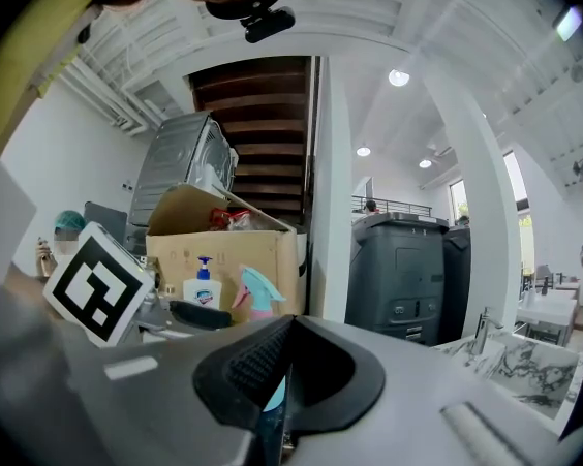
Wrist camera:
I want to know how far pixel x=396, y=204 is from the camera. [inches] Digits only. 215.2
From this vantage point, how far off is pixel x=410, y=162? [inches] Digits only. 201.7
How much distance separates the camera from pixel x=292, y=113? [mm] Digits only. 1411
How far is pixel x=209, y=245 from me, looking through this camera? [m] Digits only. 0.401
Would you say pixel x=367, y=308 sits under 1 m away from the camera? Yes
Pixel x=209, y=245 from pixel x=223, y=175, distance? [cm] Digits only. 93.1
